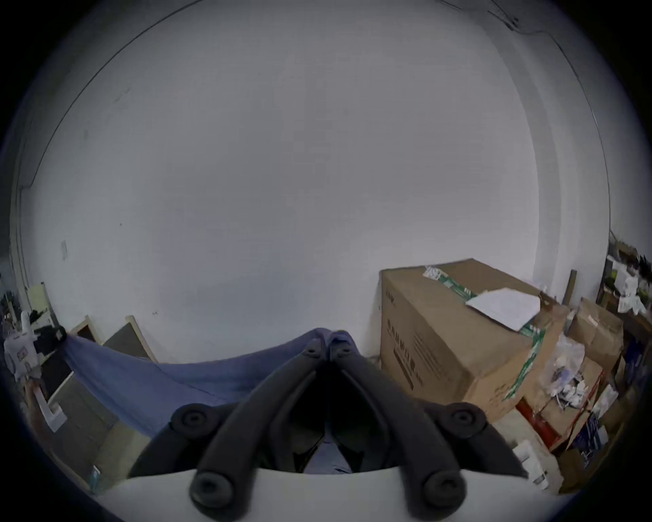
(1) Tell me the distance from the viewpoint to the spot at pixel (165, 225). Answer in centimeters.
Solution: About 69 cm from the camera.
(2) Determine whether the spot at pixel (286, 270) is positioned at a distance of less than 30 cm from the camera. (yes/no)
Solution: no
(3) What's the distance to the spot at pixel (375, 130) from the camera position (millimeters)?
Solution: Maybe 627 mm.
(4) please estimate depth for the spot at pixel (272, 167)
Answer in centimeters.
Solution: Close to 66 cm.
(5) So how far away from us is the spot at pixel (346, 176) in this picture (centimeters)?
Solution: It's 68 cm away.
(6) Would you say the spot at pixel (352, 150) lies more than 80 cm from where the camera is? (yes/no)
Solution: no
